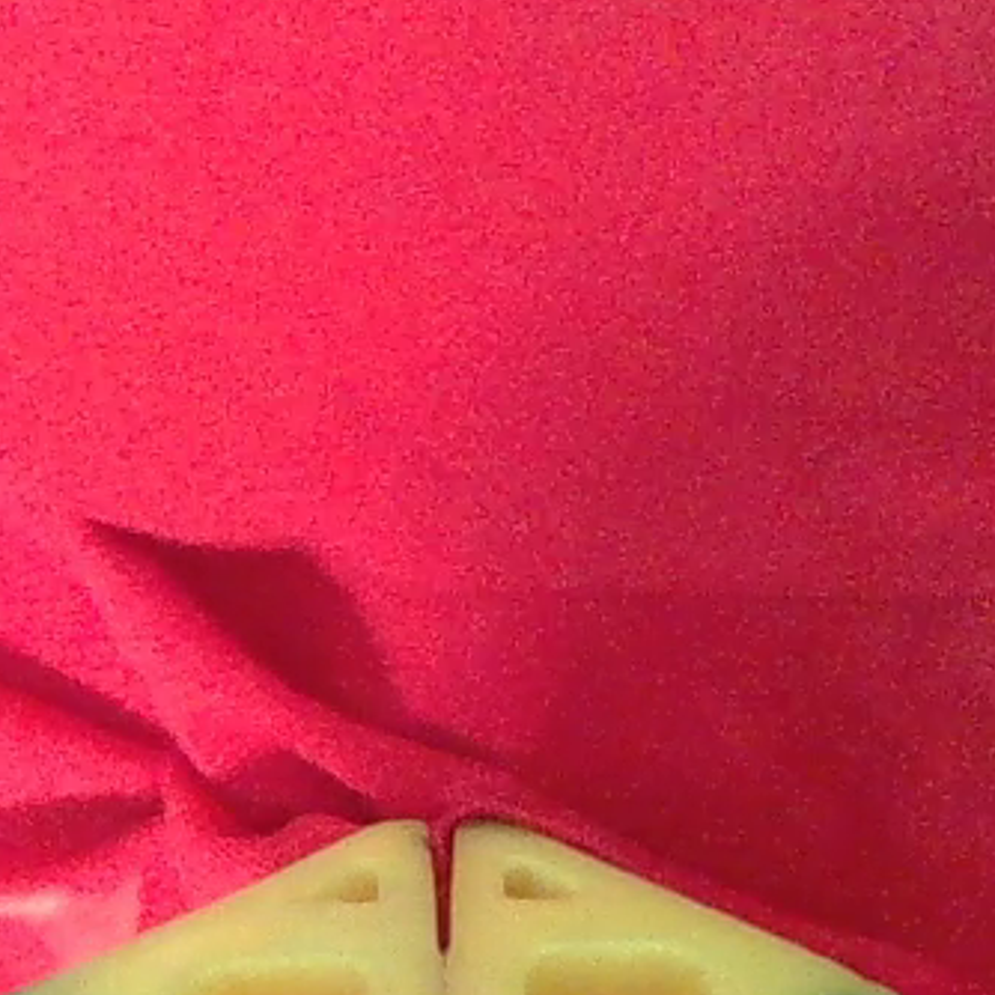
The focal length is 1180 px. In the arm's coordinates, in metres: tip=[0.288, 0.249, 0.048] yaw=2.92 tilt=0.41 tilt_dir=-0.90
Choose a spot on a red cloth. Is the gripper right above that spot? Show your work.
Red cloth: pixel (236, 290)
Where the gripper would land: (522, 739)
Offset right in the image ≈ -0.032 m
Offset up in the image ≈ 0.045 m
Image right, in the arm's axes = (cos(yaw), sin(yaw)) = (cos(2.92), sin(2.92)) = (-0.976, 0.220)
Image up, in the arm's axes = (-sin(yaw), cos(yaw)) = (-0.220, -0.976)
Move = offset right × image right + offset up × image up = -0.032 × (-0.976, 0.220) + 0.045 × (-0.220, -0.976) = (0.021, -0.051) m
New position = tip + move = (0.288, 0.249) + (0.021, -0.051) = (0.309, 0.198) m
Length of the move = √(0.021² + (-0.051)²) = 0.055 m
Lined up (within 0.02 m)? 0.055 ≥ 0.02, so no
